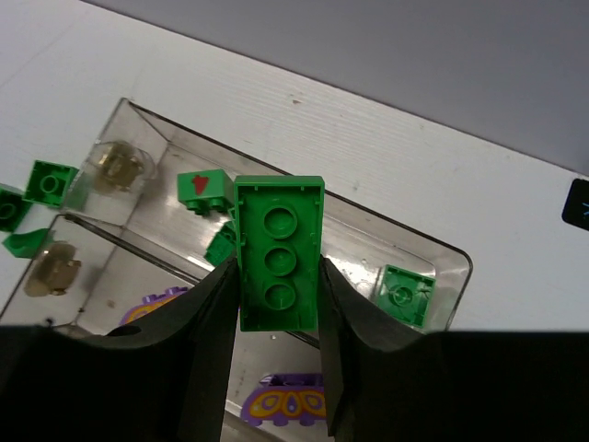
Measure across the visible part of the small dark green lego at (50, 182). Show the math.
True span ≈ 3.1 cm
Edge pixels: (43, 203), (57, 164)
Span in the image = √((57 − 43)² + (203 − 164)²) = 41 px
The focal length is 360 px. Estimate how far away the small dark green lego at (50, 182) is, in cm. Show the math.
Depth = focal length × true span ÷ span in the image = 360 × 3.1 ÷ 41 = 27.2 cm
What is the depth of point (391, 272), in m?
0.231
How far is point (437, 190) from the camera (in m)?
0.260
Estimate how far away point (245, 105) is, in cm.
28.2
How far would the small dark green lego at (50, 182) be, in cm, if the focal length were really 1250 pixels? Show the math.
Depth = focal length × true span ÷ span in the image = 1250 × 3.1 ÷ 41 = 94.5 cm
